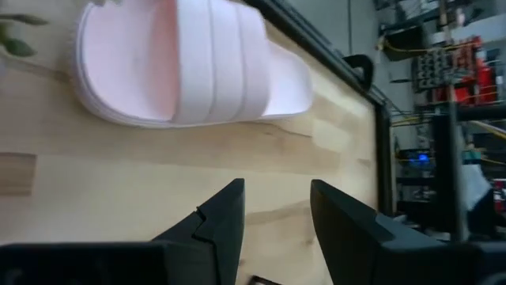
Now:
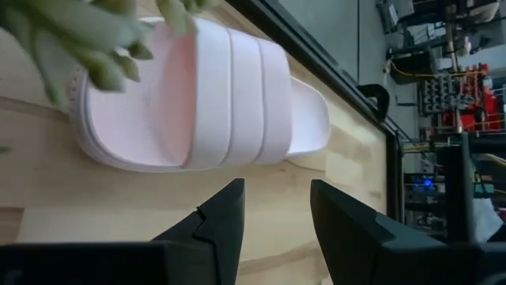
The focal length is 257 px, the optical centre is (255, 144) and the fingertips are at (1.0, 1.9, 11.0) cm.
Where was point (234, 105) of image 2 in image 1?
[214, 65]
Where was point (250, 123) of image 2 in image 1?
[230, 83]
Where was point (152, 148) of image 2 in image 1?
[144, 103]
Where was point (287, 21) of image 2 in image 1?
out of view
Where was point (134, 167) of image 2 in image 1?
[130, 120]
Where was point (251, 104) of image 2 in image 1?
[231, 64]
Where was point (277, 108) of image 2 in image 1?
[255, 69]
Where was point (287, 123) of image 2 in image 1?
[265, 83]
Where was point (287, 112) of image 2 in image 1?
[265, 73]
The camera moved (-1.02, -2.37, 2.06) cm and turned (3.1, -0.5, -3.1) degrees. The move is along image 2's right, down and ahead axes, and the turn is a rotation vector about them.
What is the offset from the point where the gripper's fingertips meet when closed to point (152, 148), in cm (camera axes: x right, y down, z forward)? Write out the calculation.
In image 1: (144, 103)
Lens distortion: small
With the camera's turn undone = (144, 103) rotated by (-3.1, 0.5, 3.1) degrees = (149, 111)
Shift in y = 111 - 148 = -37 px
Pixels from centre = 111 - 144 = -33 px
Depth = (focal length · move down - pixels from centre · move ahead) / shift = (257 · (-2.37) - (-33) · 2.06) / (-37) = (-609.09 - (-67.98)) / (-37) = -541.11 / (-37) = 14.6 cm
Right of the camera = (x - centre x) · depth / focal length = (152 - 255) · 14.6 / 257 = -5.9 cm
Down from the camera = (y - centre y) · depth / focal length = (148 - 144) · 14.6 / 257 = 0.2 cm
Offset = (right, down, depth) - fingertips = (-5.9, 0.2, 14.6) - (1.0, 1.9, 11.0) = (-6.9, -1.7, 3.6) cm
Is that point where the fingertips would close? no
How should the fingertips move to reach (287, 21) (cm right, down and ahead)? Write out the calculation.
In image 1: out of view, so can't triangulate
Depth by eye ≈ 28.2 cm
Right of the camera = (x - centre x) · depth / focal length = (287 - 255) · 28.2 / 257 = 3.5 cm
Down from the camera = (y - centre y) · depth / focal length = (21 - 144) · 28.2 / 257 = -13.5 cm
Offset = (right, down, depth) - fingertips = (3.5, -13.5, 28.2) - (1.0, 1.9, 11.0) = (2.5, -15.4, 17.2) cm
Is that point where the fingertips would close? no
